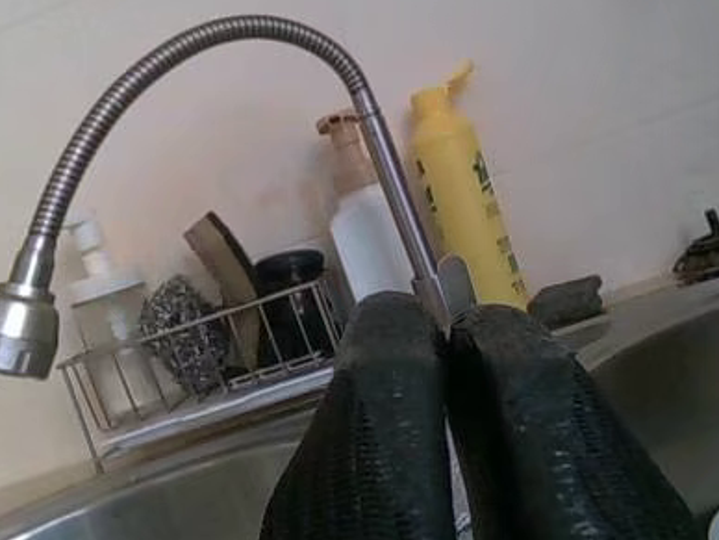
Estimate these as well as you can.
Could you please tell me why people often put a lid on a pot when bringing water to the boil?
A lid keeps heat in, so the water boils sooner.
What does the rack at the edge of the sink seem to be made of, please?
Metal wire
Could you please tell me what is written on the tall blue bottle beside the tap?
The tall bottle beside the tap is yellow, not blue, and its dark lettering isn't clear enough to read.
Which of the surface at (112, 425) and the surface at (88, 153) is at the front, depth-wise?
The surface at (88, 153).
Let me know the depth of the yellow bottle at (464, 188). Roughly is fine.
528 mm.
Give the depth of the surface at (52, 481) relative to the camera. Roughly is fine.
567 mm.
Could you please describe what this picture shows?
A dark two-fingered gripper reaches toward a kitchen sink with a flexible tap, a wire rack of cleaning items and some bottles against a pale wall.
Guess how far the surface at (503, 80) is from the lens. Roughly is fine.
549 mm.
